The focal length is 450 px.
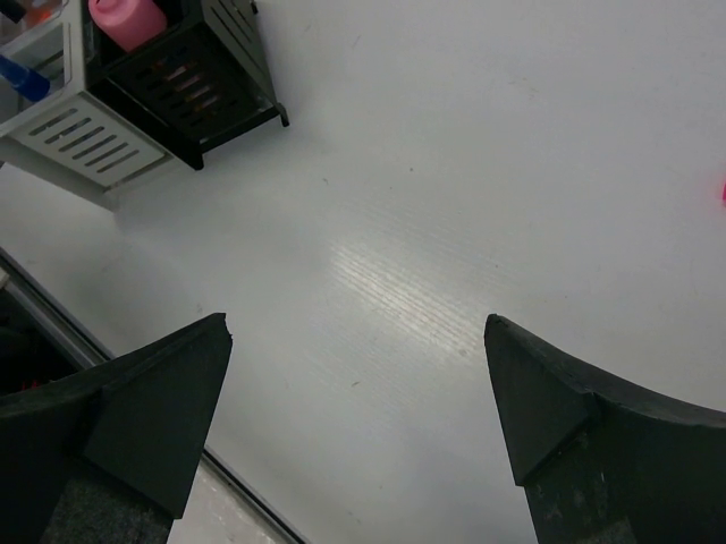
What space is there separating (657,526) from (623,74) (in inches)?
14.47

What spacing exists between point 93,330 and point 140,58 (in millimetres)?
261

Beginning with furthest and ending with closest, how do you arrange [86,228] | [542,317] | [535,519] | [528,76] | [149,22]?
[86,228]
[528,76]
[149,22]
[542,317]
[535,519]

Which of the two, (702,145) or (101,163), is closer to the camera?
(702,145)

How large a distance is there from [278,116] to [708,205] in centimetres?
36.4

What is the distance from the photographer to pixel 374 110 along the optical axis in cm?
40.3

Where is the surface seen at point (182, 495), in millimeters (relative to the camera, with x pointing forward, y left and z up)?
(115, 50, -59)

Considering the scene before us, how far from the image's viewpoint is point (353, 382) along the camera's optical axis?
0.334 m

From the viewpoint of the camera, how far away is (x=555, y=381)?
0.300 feet

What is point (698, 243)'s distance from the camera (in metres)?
0.289

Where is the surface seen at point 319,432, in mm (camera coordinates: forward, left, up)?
(331, 40, -122)

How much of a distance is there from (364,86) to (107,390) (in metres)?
0.386

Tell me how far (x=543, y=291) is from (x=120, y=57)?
0.373 meters

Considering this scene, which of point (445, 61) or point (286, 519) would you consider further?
point (445, 61)

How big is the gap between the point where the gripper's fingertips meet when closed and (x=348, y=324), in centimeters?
20.1

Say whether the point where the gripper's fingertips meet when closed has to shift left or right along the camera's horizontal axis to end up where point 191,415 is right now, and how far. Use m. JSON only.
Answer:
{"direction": "left", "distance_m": 0.044}

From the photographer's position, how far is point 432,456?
30.2 cm

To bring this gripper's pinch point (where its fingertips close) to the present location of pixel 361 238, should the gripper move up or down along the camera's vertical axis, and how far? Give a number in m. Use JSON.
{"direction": "up", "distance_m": 0.044}

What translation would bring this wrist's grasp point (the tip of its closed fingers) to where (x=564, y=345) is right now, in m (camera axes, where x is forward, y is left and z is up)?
(0.147, -0.134, -0.032)

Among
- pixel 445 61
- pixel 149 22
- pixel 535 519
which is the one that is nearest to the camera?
pixel 535 519

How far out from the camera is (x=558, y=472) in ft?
0.294

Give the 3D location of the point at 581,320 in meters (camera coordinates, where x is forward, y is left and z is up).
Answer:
(0.297, -0.140, -0.035)

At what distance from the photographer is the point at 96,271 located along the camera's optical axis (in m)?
0.453

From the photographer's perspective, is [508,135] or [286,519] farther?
[508,135]

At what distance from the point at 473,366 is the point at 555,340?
57 mm

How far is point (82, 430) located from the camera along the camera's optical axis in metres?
0.076

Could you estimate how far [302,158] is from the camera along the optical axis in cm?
41.2
